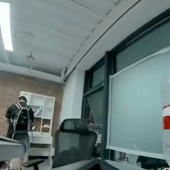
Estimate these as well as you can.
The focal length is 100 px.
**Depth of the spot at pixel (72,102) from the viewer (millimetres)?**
2272

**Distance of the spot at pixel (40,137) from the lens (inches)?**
85.2

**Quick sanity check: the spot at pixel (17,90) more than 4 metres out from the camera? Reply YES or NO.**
NO

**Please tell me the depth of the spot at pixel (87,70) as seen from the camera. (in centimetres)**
269.2

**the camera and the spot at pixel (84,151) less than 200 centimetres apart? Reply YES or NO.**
YES

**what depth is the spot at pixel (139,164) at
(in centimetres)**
85.5

